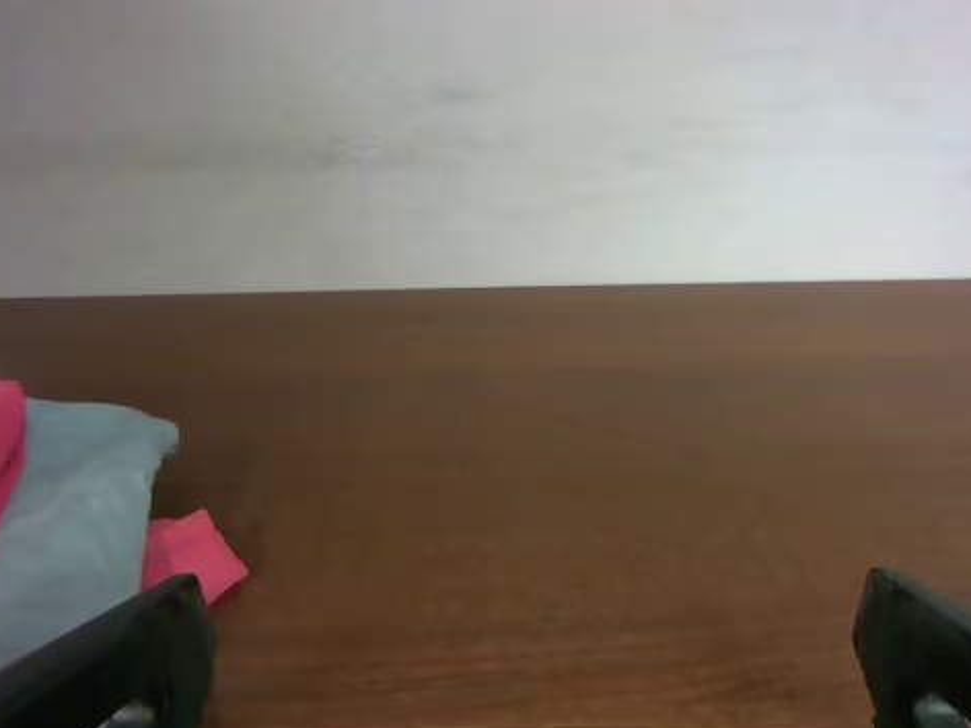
1. In a straight line, how far is the grey garment located at (58, 564) from the fingertips?
26.2 centimetres
